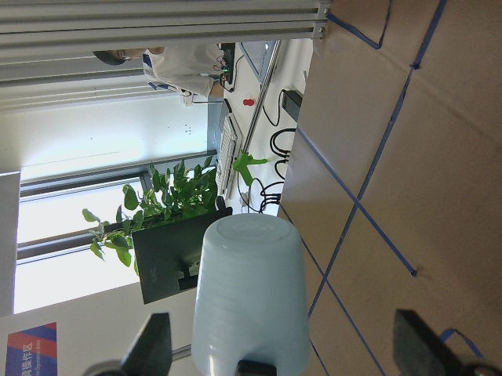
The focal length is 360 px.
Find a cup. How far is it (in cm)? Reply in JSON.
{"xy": [251, 294], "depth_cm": 21.0}
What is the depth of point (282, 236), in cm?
22.3
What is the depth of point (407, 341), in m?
0.131
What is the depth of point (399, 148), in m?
0.523
